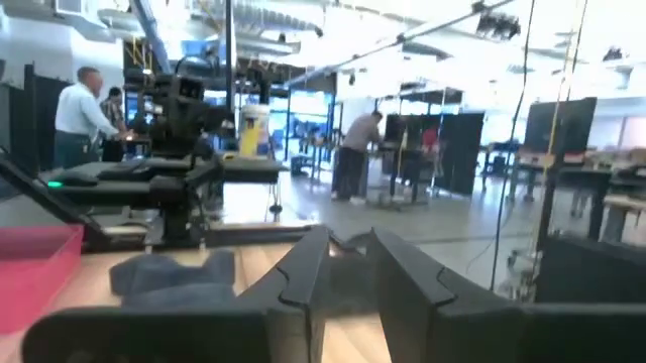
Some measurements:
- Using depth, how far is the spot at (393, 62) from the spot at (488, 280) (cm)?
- approx. 387 cm
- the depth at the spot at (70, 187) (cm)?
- approx. 91 cm
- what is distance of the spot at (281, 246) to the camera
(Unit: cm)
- approx. 77 cm
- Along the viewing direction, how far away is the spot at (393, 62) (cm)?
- approx. 543 cm
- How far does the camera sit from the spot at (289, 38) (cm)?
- approx. 501 cm
